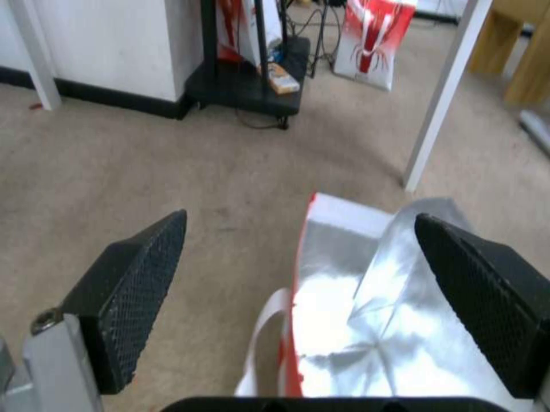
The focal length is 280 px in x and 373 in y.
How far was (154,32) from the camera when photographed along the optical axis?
833mm

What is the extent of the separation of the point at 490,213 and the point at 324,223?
757 mm

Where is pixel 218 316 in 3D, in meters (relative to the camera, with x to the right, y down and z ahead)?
(-0.111, 0.156, 0.532)

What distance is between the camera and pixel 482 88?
148.1 centimetres

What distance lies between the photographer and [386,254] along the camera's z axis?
320 mm

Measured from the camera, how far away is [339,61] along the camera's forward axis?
1.346 m

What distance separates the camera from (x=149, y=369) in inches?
17.79

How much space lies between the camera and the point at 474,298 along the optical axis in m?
0.087

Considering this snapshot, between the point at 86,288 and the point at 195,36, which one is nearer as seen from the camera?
the point at 86,288

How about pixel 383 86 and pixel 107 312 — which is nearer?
pixel 107 312

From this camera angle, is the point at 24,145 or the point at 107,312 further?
the point at 24,145

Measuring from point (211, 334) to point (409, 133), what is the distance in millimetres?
948

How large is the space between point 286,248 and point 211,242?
175 millimetres

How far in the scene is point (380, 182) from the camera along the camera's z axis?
86.2 centimetres

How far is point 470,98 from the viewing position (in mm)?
1366

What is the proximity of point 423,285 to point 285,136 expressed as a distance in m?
0.674

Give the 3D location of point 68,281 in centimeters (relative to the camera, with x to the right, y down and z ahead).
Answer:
(-40.9, 10.9, 54.1)
